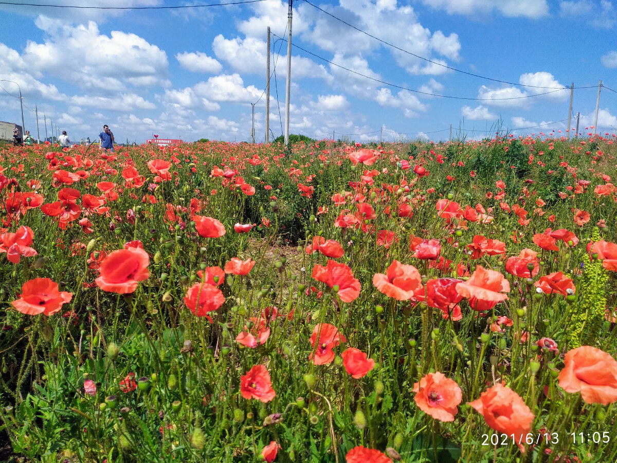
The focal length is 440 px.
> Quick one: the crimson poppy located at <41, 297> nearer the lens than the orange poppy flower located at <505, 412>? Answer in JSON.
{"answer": false}
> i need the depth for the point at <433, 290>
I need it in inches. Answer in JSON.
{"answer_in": 23.4}
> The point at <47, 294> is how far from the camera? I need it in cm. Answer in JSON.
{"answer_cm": 56.9}
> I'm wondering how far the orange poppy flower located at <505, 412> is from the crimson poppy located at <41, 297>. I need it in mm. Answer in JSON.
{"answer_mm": 558}
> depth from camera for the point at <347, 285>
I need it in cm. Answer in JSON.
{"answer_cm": 63.5}
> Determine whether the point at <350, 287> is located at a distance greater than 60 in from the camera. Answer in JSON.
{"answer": false}
